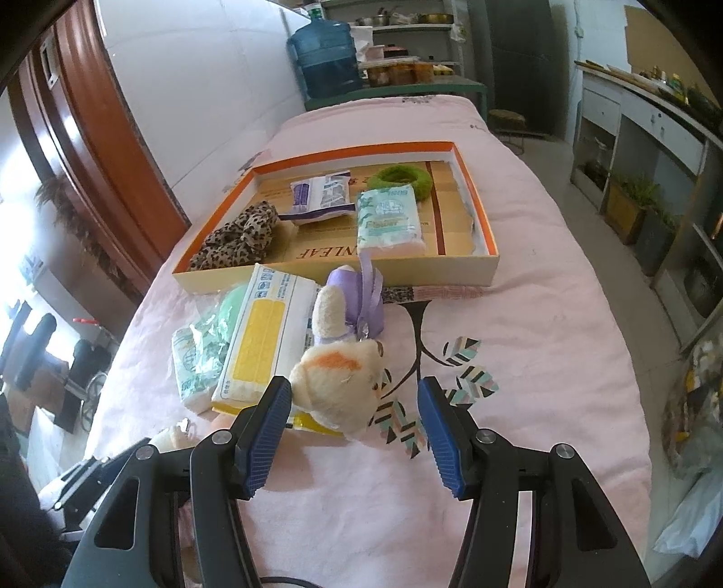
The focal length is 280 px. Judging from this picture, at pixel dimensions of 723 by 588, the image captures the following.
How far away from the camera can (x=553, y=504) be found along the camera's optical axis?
0.148ft

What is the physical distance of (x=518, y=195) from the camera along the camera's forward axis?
0.269 m

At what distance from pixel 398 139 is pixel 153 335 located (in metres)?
0.476

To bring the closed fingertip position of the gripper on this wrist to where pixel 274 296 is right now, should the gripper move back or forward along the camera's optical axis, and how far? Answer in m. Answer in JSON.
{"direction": "forward", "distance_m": 0.048}

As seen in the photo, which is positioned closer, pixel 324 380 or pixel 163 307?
pixel 324 380

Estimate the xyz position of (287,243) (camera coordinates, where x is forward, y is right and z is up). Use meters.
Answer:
(0.274, -0.072, 0.067)

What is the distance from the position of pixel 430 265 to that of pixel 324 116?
2.200 feet

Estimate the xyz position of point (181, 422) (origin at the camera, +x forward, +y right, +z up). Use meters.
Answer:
(0.172, -0.137, -0.088)

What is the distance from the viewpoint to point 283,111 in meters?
0.766

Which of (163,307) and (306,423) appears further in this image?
(163,307)

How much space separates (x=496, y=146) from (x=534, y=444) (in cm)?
45.3

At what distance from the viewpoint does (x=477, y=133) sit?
411 millimetres

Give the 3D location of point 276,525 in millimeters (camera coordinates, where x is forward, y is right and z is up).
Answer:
(122, -47, -127)

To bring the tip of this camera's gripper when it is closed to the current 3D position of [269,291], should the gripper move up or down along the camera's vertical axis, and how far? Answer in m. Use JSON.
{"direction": "up", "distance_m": 0.048}

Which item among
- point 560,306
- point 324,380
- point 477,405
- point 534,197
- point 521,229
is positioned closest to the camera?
point 324,380

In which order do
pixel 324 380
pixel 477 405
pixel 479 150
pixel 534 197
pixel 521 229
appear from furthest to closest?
pixel 479 150 > pixel 534 197 > pixel 521 229 > pixel 477 405 > pixel 324 380

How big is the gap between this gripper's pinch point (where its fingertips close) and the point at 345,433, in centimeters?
3.3

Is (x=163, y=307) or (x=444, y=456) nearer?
(x=444, y=456)

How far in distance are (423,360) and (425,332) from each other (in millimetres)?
22

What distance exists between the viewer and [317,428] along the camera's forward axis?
0.474ft

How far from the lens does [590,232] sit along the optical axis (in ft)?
2.988

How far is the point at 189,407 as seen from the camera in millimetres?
167

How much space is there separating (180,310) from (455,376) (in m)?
0.270

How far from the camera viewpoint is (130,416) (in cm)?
18.1

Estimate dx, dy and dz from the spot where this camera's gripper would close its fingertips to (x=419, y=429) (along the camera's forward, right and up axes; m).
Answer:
(0.021, 0.035, -0.034)

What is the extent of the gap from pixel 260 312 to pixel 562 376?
0.204 meters

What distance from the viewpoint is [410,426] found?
15.2cm
